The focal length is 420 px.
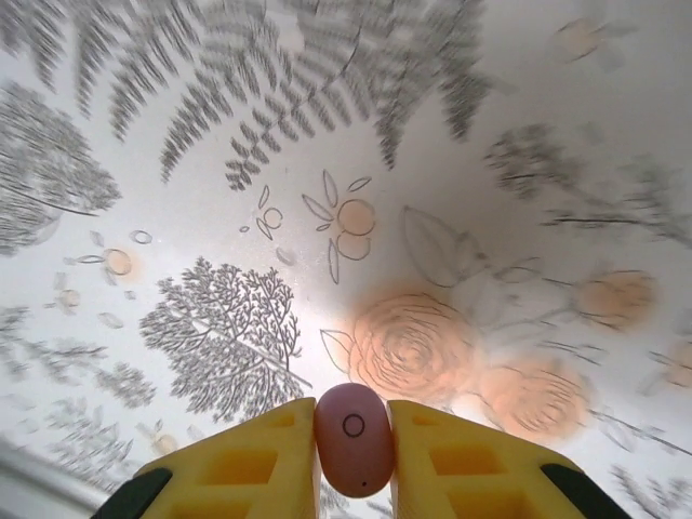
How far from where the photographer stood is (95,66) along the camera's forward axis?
120 mm

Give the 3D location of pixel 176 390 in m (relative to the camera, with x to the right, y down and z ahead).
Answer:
(-0.061, 0.047, 0.149)

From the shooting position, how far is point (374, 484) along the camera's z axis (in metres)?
0.08

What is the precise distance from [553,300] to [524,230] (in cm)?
2.1

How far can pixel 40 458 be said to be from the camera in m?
0.17

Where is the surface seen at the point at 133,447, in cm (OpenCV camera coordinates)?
(-8.3, 7.3, 16.1)

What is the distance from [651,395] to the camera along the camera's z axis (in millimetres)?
117

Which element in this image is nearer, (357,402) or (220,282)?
(357,402)

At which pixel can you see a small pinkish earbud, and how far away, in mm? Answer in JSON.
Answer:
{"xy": [354, 433], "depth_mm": 78}

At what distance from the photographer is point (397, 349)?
0.419 ft

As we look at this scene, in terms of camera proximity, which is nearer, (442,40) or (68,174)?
(442,40)

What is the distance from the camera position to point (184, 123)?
0.12 meters

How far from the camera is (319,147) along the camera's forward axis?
0.12 m

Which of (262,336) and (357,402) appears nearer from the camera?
(357,402)

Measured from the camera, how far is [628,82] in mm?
97

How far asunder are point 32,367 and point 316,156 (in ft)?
0.45

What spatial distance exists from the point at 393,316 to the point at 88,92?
0.365 feet

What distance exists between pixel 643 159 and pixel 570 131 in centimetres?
1.9
